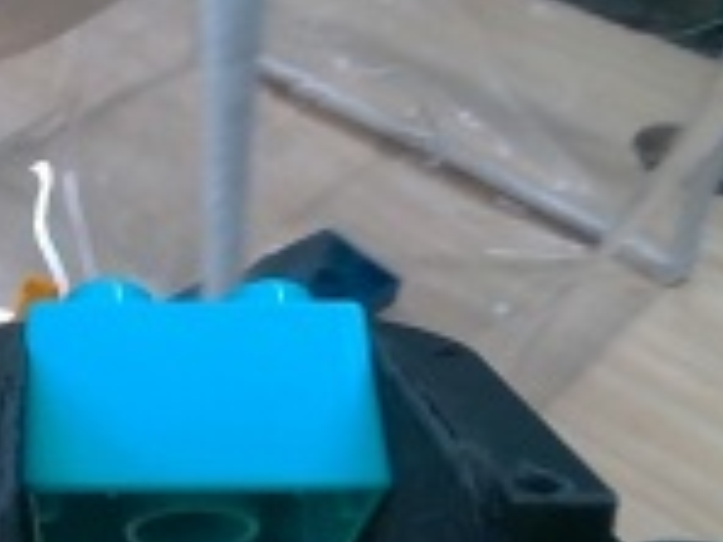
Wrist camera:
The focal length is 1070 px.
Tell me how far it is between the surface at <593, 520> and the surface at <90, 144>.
323 mm
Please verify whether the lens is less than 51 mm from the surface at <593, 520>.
no
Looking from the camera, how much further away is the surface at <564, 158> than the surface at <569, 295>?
61 mm
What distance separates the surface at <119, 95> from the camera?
401 mm
